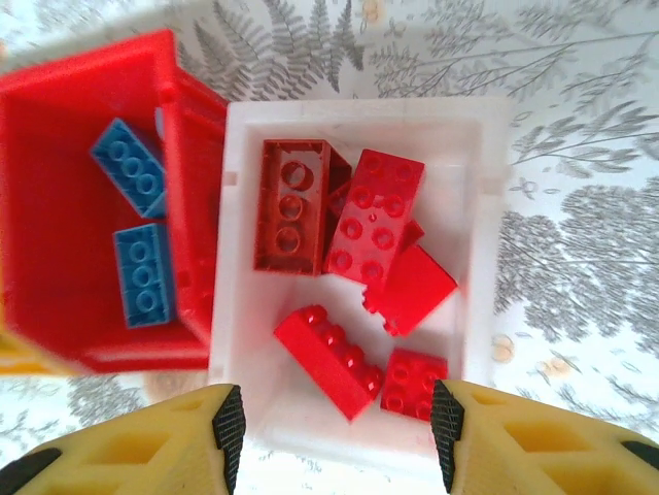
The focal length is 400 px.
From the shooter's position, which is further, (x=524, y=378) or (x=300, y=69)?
(x=300, y=69)

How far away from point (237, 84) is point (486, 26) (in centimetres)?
15.9

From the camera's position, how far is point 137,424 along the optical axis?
7.1 centimetres

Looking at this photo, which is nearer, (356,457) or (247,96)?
(356,457)

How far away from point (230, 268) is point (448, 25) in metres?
0.188

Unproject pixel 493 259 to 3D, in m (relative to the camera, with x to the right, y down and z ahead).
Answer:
(0.061, 0.005, 0.153)

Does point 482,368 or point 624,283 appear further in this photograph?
point 624,283

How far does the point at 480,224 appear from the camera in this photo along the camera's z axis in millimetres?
154

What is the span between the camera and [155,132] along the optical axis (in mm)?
272

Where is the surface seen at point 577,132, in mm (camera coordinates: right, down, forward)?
(132, -62, 215)

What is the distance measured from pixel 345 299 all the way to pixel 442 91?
0.135 metres

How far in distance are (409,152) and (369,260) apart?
5.7 cm

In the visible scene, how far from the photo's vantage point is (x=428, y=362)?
216mm

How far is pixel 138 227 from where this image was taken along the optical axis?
0.255m

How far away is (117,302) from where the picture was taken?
27.5 cm

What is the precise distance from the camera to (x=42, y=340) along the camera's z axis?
22.4 cm

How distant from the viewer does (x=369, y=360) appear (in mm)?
237

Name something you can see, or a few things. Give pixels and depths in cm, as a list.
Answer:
- red bin [62,217]: 24.3 cm
- white bin [355,111]: 16.9 cm
